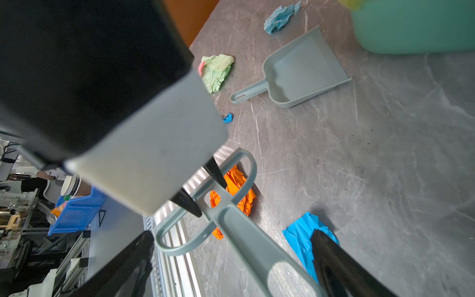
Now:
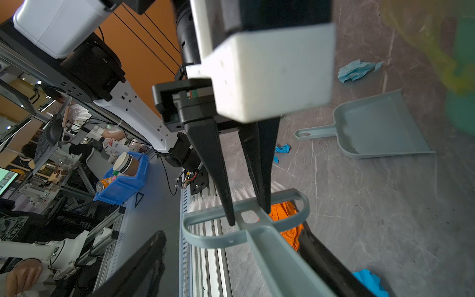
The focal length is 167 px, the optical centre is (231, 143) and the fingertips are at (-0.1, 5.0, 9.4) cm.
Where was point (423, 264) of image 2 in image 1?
[353, 189]
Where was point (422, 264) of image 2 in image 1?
[353, 189]
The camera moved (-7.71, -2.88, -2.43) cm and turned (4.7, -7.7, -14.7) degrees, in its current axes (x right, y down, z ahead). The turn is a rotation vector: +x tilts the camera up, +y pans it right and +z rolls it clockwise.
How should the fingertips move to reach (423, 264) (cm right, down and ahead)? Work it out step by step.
In image 1: (353, 189)
Lens distortion: small
Without the rotation = (353, 189) rotated by (-4.7, 7.7, 14.7) degrees = (376, 248)
Disparity in x = 376 − 423 = -47 px
Pixels from centre = 376 − 231 = 145 px
Depth = (focal length × move right − pixels from centre × move ahead) ÷ disparity = (167 × (-7.71) − 145 × (-2.43)) ÷ (-47) = (-1287.57 − (-352.35)) ÷ (-47) = -935.22 ÷ (-47) = 19.9 cm
Right of the camera ≈ 22.9 cm
Down from the camera ≈ 13.5 cm
Offset = (right, down, depth) − fingertips = (22.9, 13.5, 19.9) − (-0.1, 5.0, 9.4) = (23.0, 8.5, 10.5) cm
Would closing now pinch that exact spot? no
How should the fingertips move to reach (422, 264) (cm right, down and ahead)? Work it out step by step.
In image 1: (353, 189)
Lens distortion: small
Without the rotation = (353, 189) rotated by (-4.7, 7.7, 14.7) degrees = (376, 248)
Disparity in x = 376 − 422 = -46 px
Pixels from centre = 376 − 231 = 145 px
Depth = (focal length × move right − pixels from centre × move ahead) ÷ disparity = (167 × (-7.71) − 145 × (-2.43)) ÷ (-46) = (-1287.57 − (-352.35)) ÷ (-46) = -935.22 ÷ (-46) = 20.3 cm
Right of the camera ≈ 23.3 cm
Down from the camera ≈ 13.8 cm
Offset = (right, down, depth) − fingertips = (23.3, 13.8, 20.3) − (-0.1, 5.0, 9.4) = (23.4, 8.8, 10.9) cm
Would closing now pinch that exact spot? no
